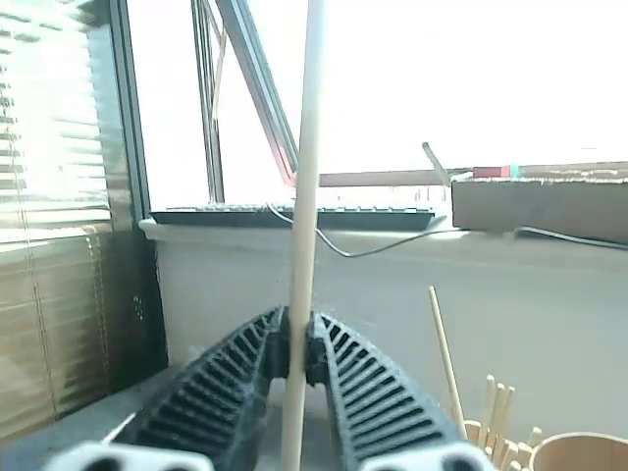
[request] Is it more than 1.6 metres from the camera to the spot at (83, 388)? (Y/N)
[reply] N.
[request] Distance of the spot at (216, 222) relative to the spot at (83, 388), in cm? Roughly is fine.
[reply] 35 centimetres.
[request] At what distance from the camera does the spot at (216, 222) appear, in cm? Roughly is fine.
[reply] 65 centimetres.
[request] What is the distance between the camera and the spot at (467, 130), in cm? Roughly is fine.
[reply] 83 centimetres.
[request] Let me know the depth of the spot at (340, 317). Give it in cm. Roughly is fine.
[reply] 59 centimetres.
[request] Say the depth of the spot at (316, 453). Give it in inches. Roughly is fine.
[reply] 22 inches.
